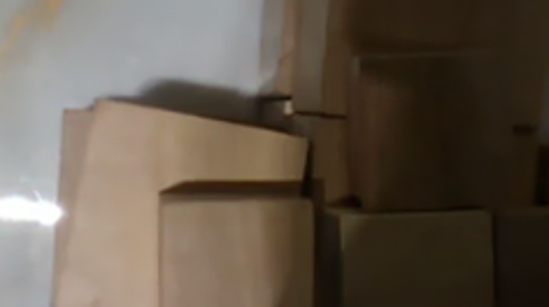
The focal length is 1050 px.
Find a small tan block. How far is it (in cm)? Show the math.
Pixel: (236, 233)
Endpoints: (161, 272), (312, 272)
Apparent size = 312 − 161 = 151 px
Real size ≈ 3.0 cm
Distance from the camera = focal length × real size ÷ apparent size = 1050 × 3.0 ÷ 151 = 20.9 cm
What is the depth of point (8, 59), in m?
0.330
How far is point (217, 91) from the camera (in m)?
0.334
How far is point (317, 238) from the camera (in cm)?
21.5
